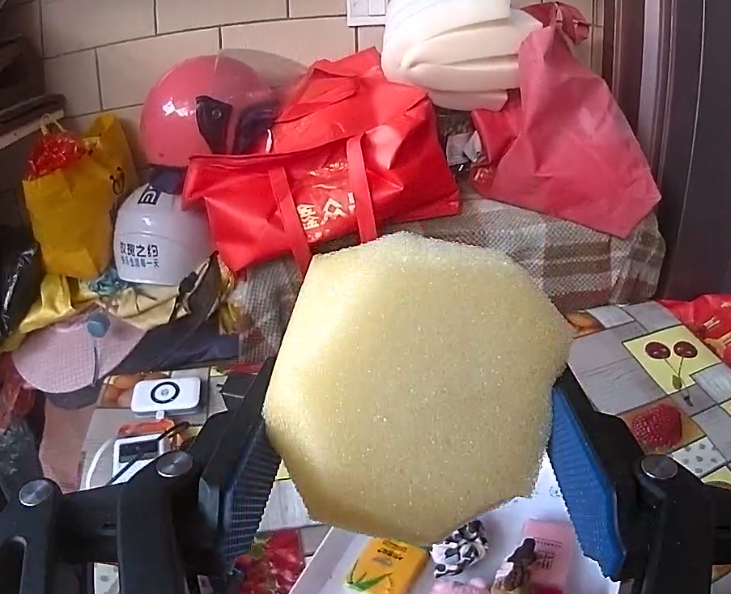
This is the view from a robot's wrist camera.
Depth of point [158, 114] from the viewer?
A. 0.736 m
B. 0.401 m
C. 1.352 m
A
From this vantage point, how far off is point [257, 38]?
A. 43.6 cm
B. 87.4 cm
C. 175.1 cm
B
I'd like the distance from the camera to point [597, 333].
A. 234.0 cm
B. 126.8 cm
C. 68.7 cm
C
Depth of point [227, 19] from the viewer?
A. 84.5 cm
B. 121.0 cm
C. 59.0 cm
A
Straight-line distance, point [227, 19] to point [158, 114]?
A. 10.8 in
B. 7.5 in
A
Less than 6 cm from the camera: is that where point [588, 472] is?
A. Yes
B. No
B
